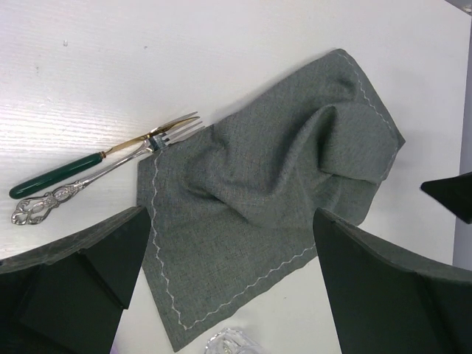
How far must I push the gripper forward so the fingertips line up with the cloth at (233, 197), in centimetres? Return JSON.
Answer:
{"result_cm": 10.6}
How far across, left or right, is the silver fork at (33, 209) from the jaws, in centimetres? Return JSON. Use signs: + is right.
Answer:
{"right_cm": -18.9}
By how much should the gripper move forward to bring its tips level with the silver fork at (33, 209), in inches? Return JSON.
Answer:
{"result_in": 2.5}
